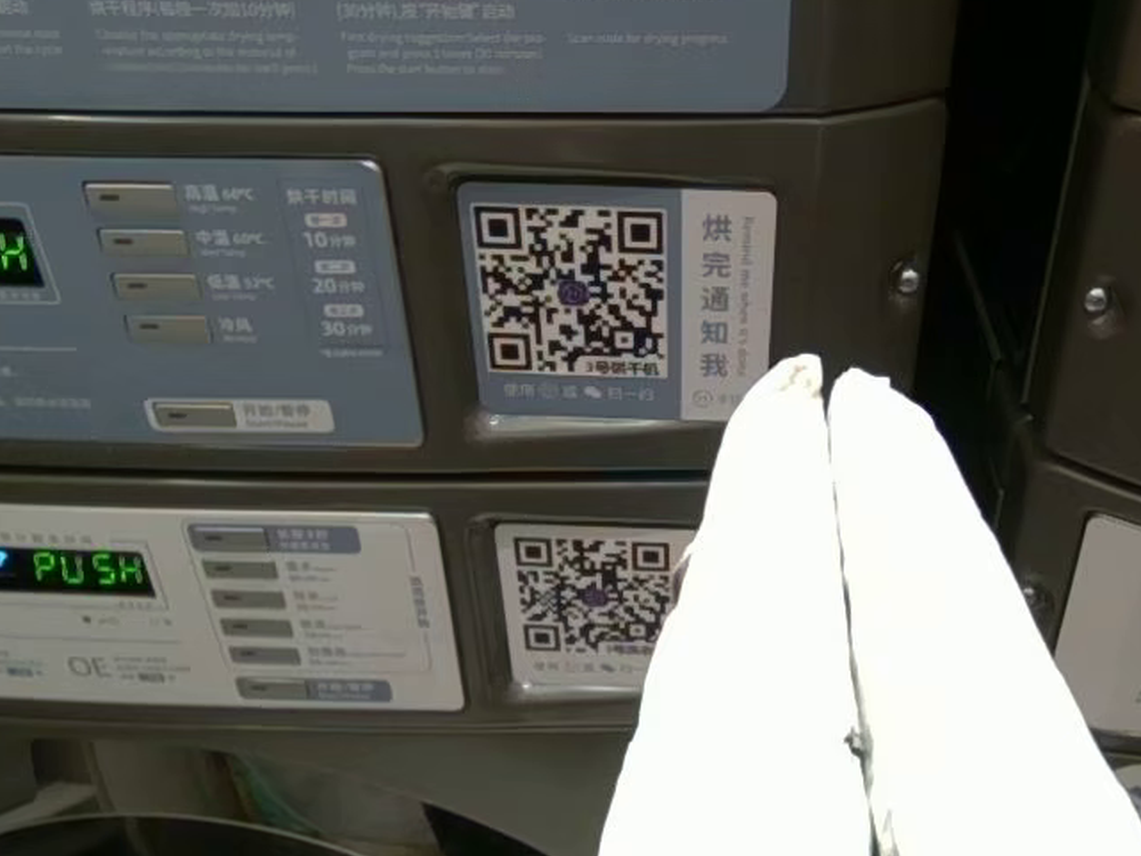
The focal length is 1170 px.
open gripper how much for the QR code sticker at pixel x=570, y=260?
Answer:
The real-world width of the QR code sticker at pixel x=570, y=260 is close to 6.2 cm.
Depth reading at the QR code sticker at pixel x=570, y=260?
Answer:
The z-distance from the camera to the QR code sticker at pixel x=570, y=260 is 37.8 cm.
Work out how far the green display at pixel x=80, y=572 is from the camera's viewpoint.
Answer:
The green display at pixel x=80, y=572 lies at roughly 45.5 cm from the camera.
